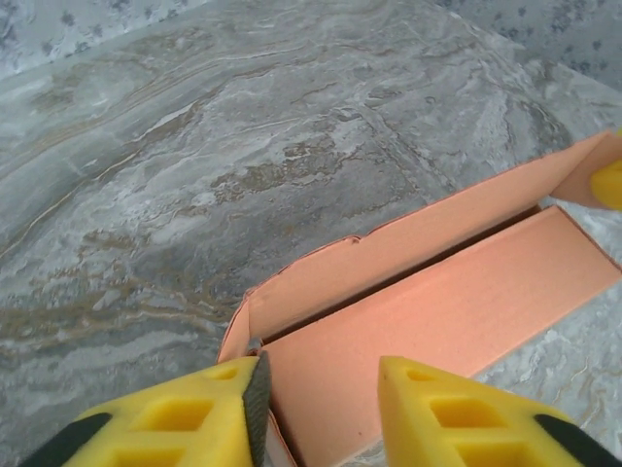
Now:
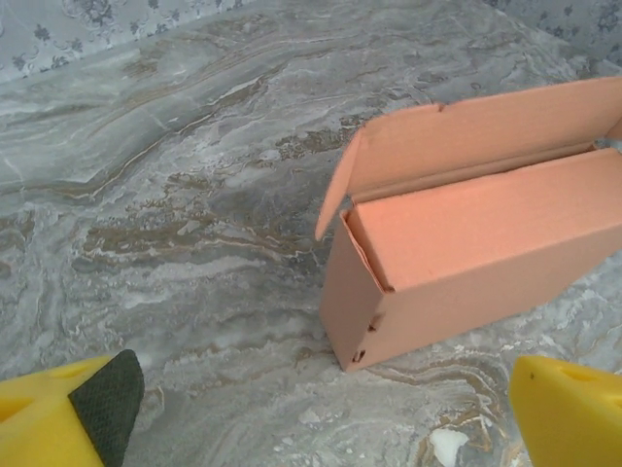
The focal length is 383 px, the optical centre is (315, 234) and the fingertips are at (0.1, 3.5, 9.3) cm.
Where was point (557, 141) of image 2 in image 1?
[499, 215]
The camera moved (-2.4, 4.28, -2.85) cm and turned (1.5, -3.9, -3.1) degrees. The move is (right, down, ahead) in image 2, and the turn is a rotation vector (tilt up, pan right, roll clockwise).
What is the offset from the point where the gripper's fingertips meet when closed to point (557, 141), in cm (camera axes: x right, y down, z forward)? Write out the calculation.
In image 1: (499, 215)
Lens distortion: small
With the camera's turn undone = (499, 215) rotated by (-1.5, 3.9, 3.1) degrees = (533, 236)
Parallax in y = 236 - 141 = 95 px
Pixels from centre = 236 - 234 = 2 px
Depth = (focal length * move down - pixels from centre * move ahead) / parallax = (383 * 4.28 - 2 * (-2.85)) / 95 = (1639.24 - (-5.7)) / 95 = 1644.94 / 95 = 17.3 cm
Right of the camera = (x - centre x) * depth / focal length = (557 - 315) * 17.3 / 383 = 10.9 cm
Down from the camera = (y - centre y) * depth / focal length = (141 - 234) * 17.3 / 383 = -4.2 cm
Offset = (right, down, depth) - fingertips = (10.9, -4.2, 17.3) - (0.1, 3.5, 9.3) = (10.8, -7.7, 8.0) cm
Would closing now pinch that exact spot? no
